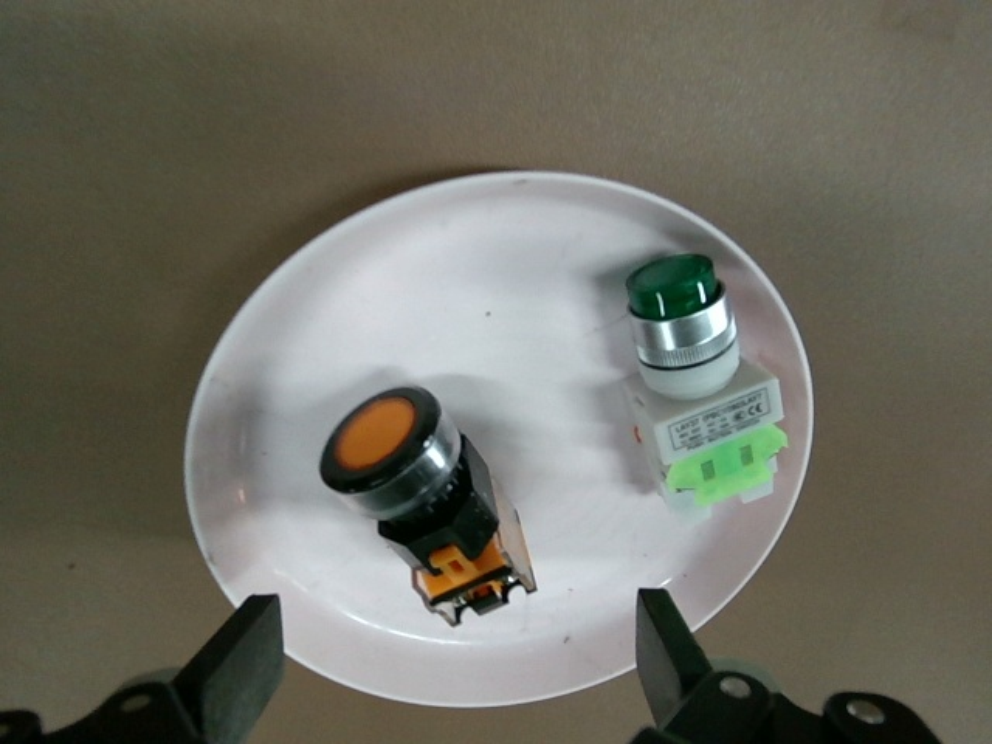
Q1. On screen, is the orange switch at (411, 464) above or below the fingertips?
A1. above

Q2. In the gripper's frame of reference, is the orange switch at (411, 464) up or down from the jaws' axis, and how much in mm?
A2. 43 mm up

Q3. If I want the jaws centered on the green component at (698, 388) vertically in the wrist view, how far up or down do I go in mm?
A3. 60 mm up

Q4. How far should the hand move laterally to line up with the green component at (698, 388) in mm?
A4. 63 mm to the right

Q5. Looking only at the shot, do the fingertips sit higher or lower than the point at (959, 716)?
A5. higher

